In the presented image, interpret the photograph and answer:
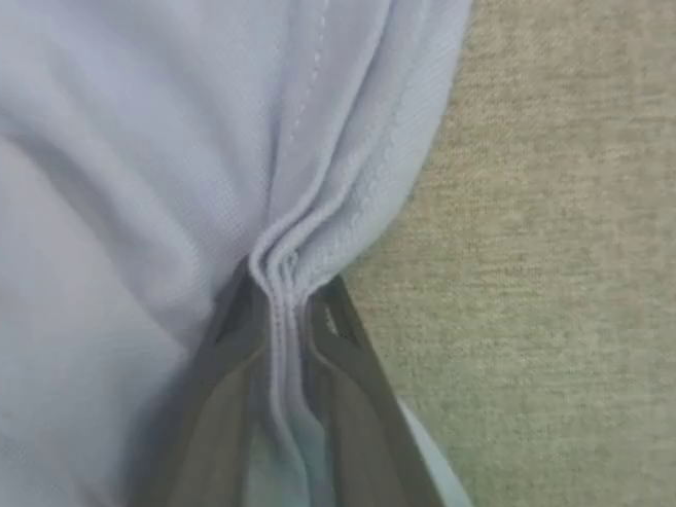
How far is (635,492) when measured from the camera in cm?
10.9

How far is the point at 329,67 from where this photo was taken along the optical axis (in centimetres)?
8.9

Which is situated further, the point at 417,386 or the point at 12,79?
the point at 417,386

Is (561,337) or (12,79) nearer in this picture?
(12,79)

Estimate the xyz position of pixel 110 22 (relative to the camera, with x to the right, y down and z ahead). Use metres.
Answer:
(-0.041, -0.042, 0.085)

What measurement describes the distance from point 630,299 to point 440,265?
1.32 inches

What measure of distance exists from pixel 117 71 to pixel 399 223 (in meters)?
0.060

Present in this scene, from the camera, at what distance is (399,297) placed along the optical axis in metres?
0.103

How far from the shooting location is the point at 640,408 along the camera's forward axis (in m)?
0.104

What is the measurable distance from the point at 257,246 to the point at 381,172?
0.026 metres

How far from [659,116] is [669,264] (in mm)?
26

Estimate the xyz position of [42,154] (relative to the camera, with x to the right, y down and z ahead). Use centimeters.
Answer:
(-5.5, -1.8, 8.7)

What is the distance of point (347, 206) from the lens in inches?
3.61

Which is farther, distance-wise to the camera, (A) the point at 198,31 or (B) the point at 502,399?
(B) the point at 502,399

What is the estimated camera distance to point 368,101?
0.090 meters

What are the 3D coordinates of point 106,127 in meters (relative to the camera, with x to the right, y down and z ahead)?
(-0.042, -0.023, 0.087)

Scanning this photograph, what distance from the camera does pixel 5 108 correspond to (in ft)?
0.276

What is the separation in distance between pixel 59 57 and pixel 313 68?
0.047 m

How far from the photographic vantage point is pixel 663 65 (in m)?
0.093

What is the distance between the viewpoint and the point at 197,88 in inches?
3.44
